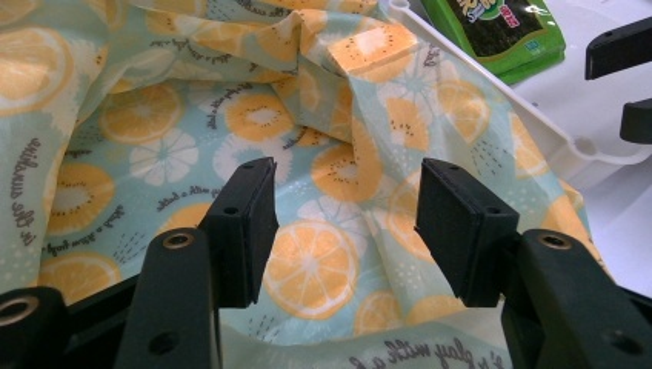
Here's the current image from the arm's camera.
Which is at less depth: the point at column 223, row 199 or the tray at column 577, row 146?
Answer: point at column 223, row 199
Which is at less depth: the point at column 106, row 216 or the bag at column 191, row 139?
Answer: point at column 106, row 216
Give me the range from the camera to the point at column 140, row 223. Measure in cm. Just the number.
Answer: 17.8
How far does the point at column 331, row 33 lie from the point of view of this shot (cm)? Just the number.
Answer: 16.1
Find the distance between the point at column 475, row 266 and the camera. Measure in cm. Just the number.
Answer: 7.9
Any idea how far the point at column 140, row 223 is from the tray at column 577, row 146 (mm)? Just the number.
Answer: 244
